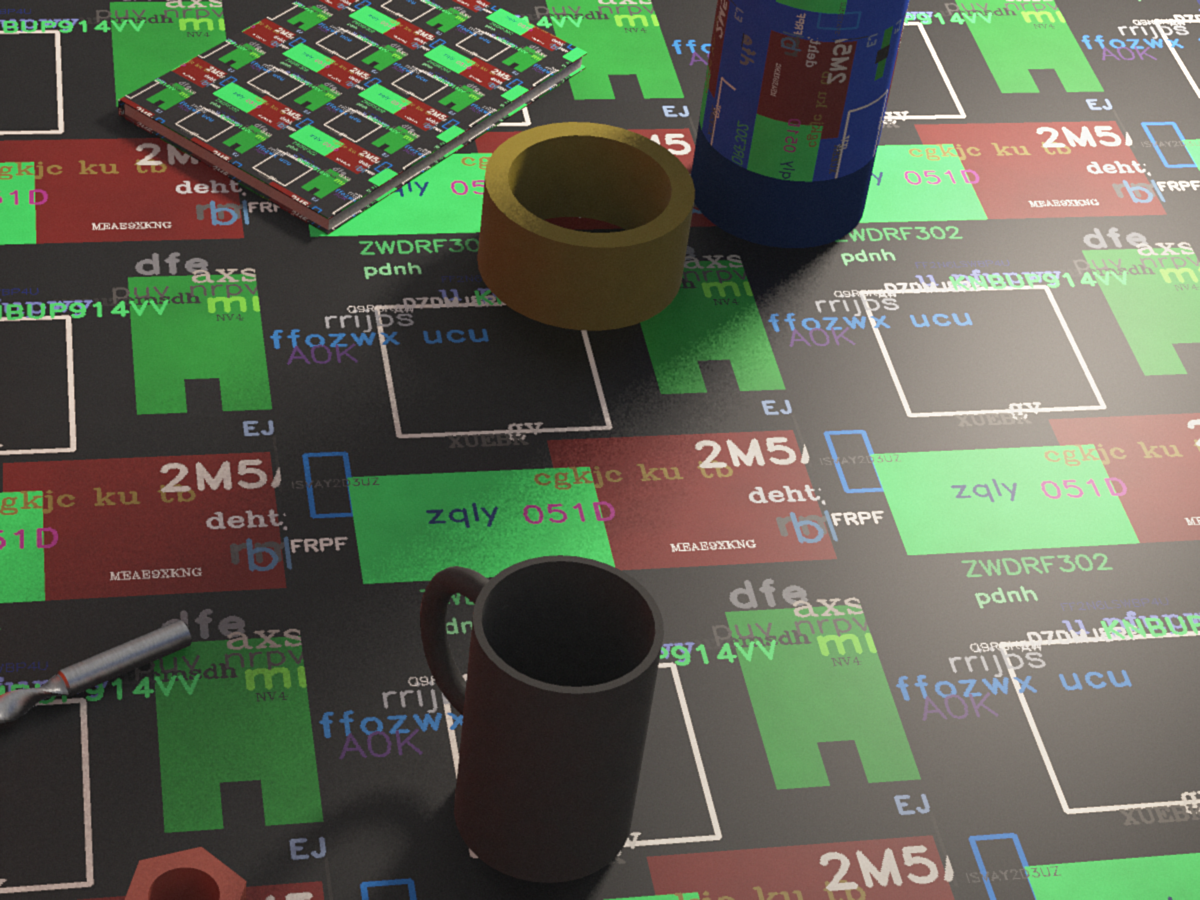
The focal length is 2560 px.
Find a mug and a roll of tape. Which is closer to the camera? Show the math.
Mug: at (538, 736), depth ~ 88.2 cm
Roll of tape: at (578, 262), depth ~ 114.8 cm
Compare the depths: 88.2 < 114.8
Closer to the camera: mug
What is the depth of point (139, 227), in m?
1.197
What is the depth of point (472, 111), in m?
1.278
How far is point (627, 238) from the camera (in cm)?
115.0
